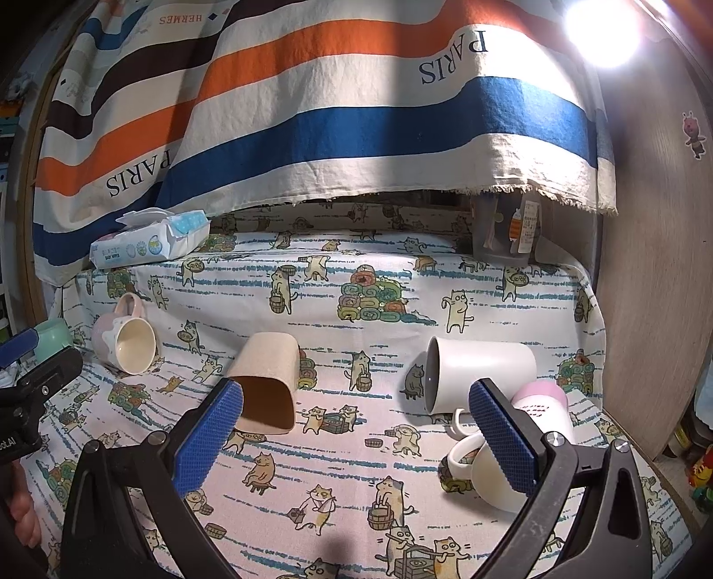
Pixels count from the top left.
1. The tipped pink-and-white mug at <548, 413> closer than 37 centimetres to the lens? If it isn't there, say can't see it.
yes
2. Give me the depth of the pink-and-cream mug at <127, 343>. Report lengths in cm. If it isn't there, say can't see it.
roughly 28.8 centimetres
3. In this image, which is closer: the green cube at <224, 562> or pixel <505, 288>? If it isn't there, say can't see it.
can't see it
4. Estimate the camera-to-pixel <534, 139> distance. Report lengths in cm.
roughly 17.7 centimetres
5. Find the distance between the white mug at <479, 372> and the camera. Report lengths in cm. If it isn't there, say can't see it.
roughly 23.3 centimetres
